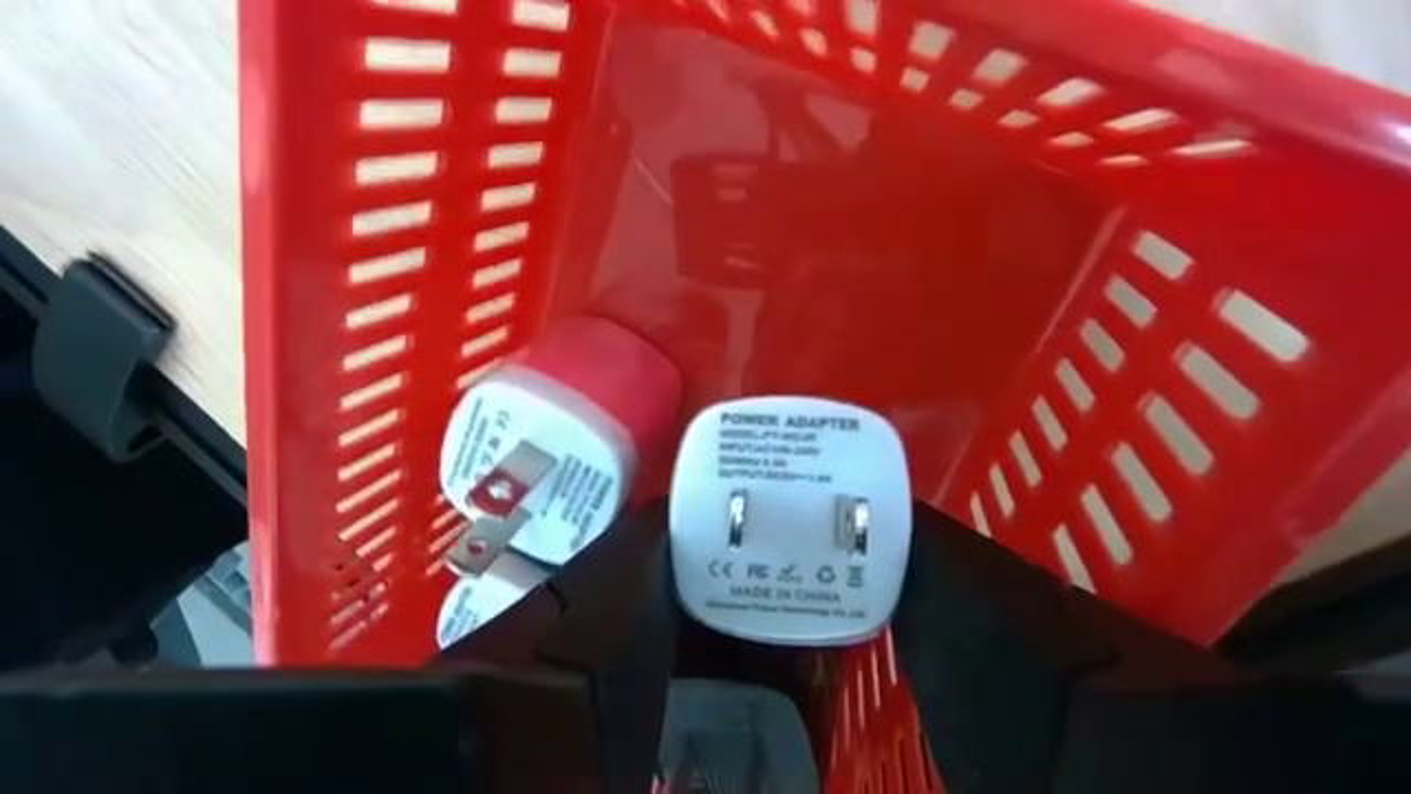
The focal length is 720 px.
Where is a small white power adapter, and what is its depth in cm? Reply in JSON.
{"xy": [790, 484], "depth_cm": 8.7}
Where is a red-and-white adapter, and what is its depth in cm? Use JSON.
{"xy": [565, 415], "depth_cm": 11.1}
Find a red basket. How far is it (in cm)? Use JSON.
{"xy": [1006, 219], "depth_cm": 10.8}
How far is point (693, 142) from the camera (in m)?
0.117
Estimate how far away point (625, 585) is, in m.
0.075
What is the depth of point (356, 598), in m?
0.130
